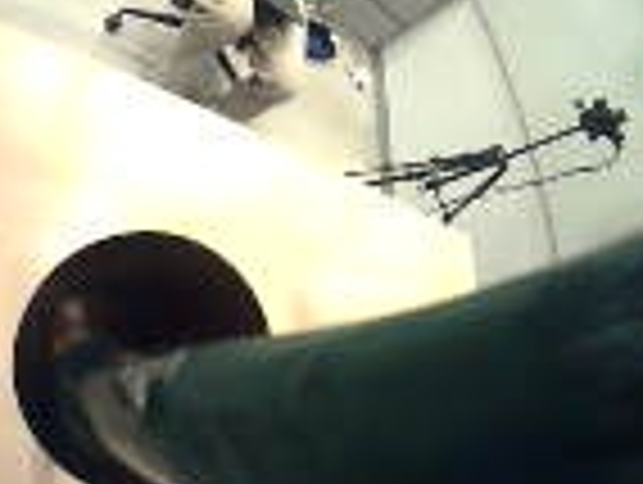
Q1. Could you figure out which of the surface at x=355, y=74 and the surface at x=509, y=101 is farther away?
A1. the surface at x=355, y=74

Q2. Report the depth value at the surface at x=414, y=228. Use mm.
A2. 804mm

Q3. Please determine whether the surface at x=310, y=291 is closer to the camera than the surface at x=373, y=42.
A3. yes

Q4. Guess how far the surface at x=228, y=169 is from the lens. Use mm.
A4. 472mm

